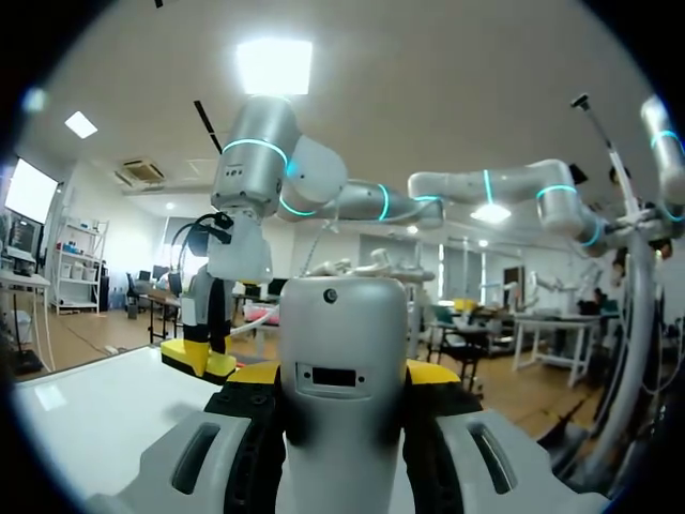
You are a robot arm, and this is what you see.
### How far is the surface at (393, 85) from where the picture was taken? In m, please.
Roughly 1.45 meters.

### Give the depth of the surface at (473, 178) relative to the camera. In m, please.
Close to 0.50 meters.

### Distance, the surface at (396, 172) to the surface at (452, 101)? In m, please.
Roughly 1.49 meters.

